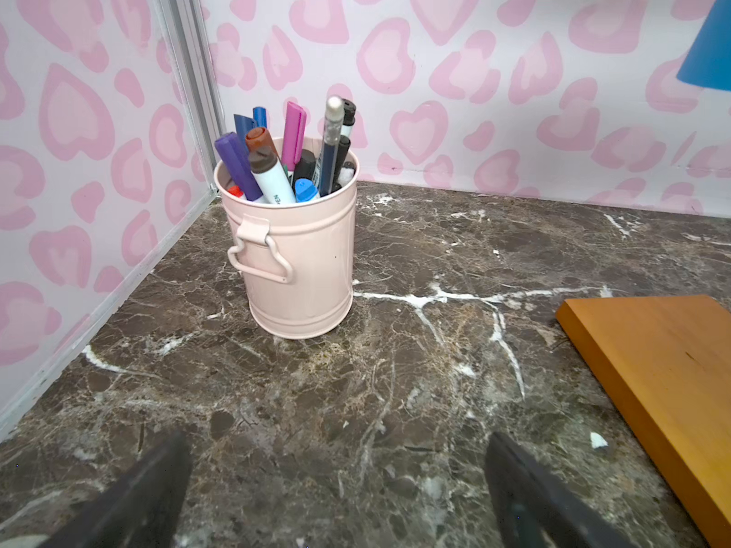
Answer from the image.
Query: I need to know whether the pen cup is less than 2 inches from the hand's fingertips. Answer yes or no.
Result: no
